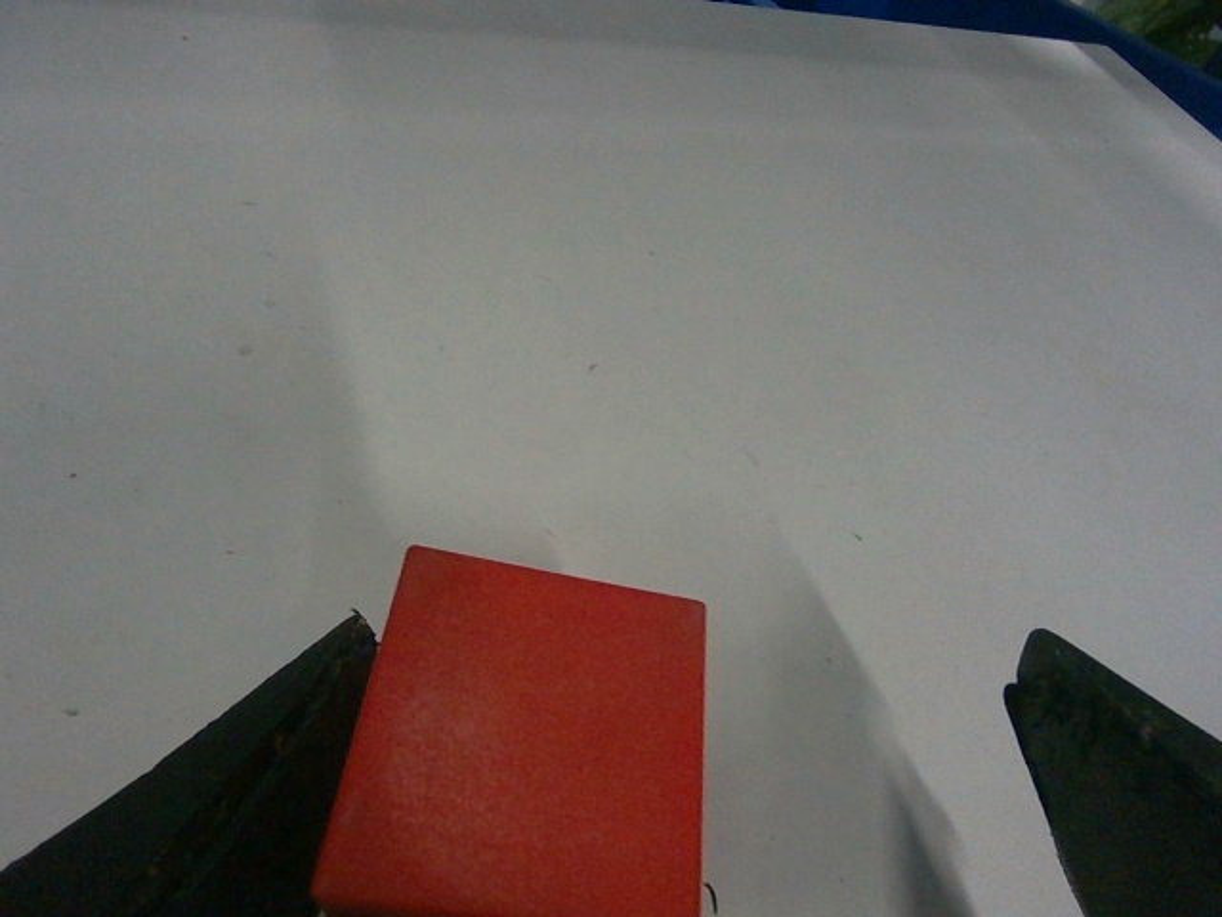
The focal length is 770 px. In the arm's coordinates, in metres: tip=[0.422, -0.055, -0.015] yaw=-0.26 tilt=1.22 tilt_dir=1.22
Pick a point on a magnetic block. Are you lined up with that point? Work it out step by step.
Magnetic block: at (510, 746)
Going straight down, the gripper lands at: (695, 647)
Gap right in the image ~ -0.023 m
Gap up in the image ~ -0.021 m
Image right, in the arm's axes = (cos(yaw), sin(yaw)) = (cos(-0.26), sin(-0.26)) = (0.966, -0.257)
Image up, in the arm's axes = (-sin(yaw), cos(yaw)) = (0.257, 0.966)
Move = gap right * image right + gap up * image up = -0.023 * (0.966, -0.257) + (-0.021) * (0.257, 0.966) = (-0.028, -0.014) m
New position = tip + move = (0.422, -0.055) + (-0.028, -0.014) = (0.394, -0.069) m
Length of the move = sqrt((-0.028)**2 + (-0.014)**2) = 0.031 m
Lined up (within 0.02 m)? 0.031 >= 0.02, so no
